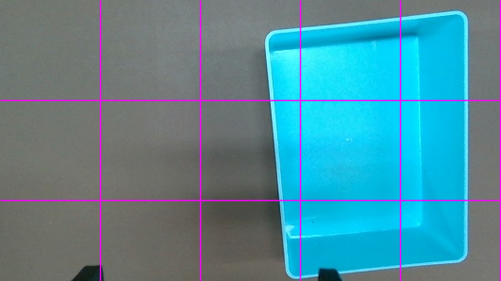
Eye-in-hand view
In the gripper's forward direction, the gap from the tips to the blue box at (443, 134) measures 13.1 inches.
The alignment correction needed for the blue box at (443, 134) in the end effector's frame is 11.6 inches right and 1.4 inches up.
